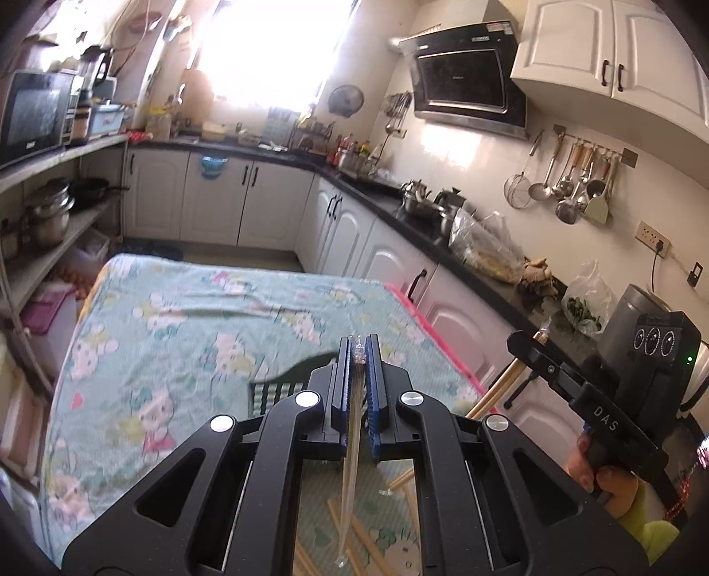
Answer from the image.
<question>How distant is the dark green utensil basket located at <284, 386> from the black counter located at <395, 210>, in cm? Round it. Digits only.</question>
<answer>87</answer>
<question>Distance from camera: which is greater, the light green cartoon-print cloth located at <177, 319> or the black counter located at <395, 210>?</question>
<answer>black counter</answer>
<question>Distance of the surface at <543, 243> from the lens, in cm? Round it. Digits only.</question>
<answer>95</answer>
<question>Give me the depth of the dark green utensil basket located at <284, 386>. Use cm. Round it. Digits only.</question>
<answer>27</answer>
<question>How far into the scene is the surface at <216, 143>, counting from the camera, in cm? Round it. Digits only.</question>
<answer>150</answer>
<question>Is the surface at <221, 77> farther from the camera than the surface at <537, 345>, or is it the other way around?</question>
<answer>surface at <221, 77></answer>
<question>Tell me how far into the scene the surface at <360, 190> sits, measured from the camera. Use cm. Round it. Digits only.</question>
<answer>118</answer>
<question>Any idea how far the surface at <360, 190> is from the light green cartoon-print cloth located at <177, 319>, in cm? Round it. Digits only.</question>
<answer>96</answer>
